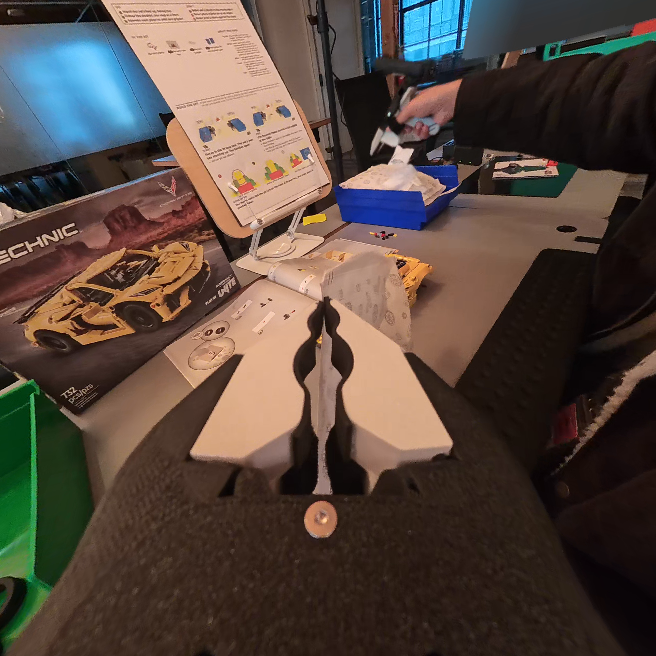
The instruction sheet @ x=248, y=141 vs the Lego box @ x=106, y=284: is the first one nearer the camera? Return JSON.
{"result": false}
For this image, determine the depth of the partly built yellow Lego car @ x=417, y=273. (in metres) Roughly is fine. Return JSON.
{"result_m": 0.49}
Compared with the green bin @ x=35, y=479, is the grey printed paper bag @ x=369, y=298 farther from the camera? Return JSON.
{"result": false}
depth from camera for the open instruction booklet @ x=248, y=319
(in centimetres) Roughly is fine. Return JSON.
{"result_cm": 55}
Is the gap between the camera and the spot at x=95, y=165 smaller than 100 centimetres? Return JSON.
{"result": false}
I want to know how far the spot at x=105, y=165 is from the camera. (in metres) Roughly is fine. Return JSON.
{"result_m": 3.34}
